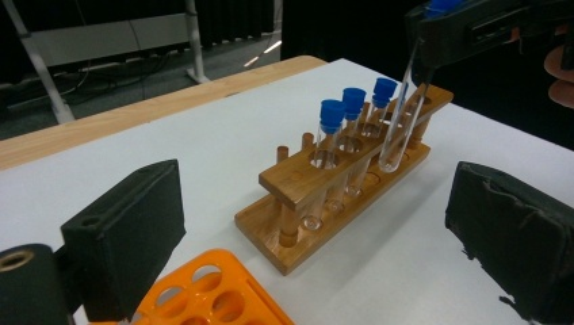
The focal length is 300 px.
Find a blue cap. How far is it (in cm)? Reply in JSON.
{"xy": [332, 104], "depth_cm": 19.4}
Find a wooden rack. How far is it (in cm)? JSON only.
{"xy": [295, 182], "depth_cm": 19.1}
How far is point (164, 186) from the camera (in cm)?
8.0
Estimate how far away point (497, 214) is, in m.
0.07
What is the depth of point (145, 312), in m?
0.16
